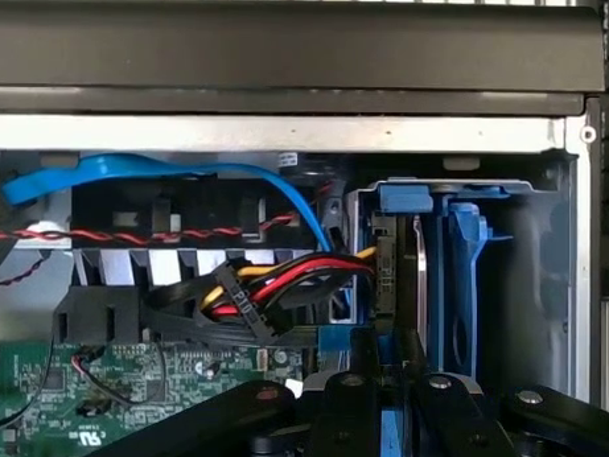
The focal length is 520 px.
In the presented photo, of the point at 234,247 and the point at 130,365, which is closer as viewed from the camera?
the point at 234,247

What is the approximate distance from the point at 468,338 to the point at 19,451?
275 mm

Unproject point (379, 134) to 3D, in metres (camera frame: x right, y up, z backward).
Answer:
(0.023, 0.028, -0.154)

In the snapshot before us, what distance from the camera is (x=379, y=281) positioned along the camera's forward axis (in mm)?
170

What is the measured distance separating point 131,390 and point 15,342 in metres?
0.074

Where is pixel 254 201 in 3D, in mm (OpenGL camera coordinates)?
(-21, 11, -219)

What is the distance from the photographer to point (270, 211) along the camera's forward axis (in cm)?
22.1

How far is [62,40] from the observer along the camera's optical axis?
0.511 ft

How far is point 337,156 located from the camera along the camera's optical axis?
167 millimetres

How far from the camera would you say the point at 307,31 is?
153mm

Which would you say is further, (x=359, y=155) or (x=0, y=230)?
(x=0, y=230)

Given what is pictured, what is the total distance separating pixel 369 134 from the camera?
0.505 feet

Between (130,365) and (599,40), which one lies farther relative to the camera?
(130,365)

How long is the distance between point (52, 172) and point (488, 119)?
0.451 feet

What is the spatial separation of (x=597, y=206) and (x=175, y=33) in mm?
140

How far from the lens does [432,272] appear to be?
212 millimetres

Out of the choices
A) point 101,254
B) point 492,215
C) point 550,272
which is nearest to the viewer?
point 550,272

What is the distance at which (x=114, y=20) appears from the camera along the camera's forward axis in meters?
0.156

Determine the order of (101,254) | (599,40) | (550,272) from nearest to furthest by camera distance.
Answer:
1. (599,40)
2. (550,272)
3. (101,254)

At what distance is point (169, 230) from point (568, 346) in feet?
0.513

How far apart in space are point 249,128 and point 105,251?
110 mm

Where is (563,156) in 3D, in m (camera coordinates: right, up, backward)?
(0.083, 0.023, -0.159)

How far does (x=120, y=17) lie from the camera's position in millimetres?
156
